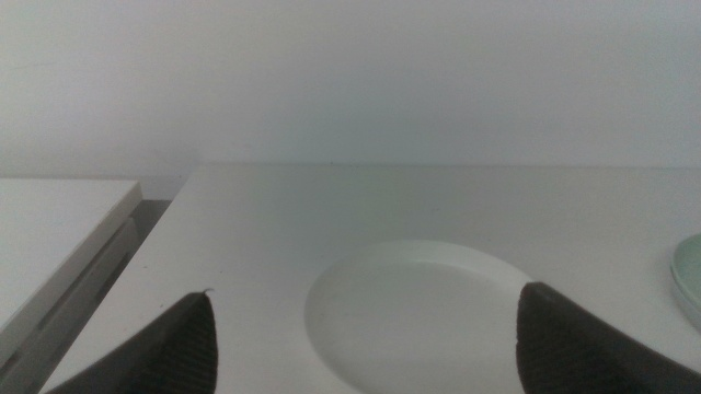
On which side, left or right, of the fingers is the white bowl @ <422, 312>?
Right for the white bowl @ <422, 312>.
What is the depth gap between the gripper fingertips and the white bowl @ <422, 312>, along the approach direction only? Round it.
That'd be 0.22 m.
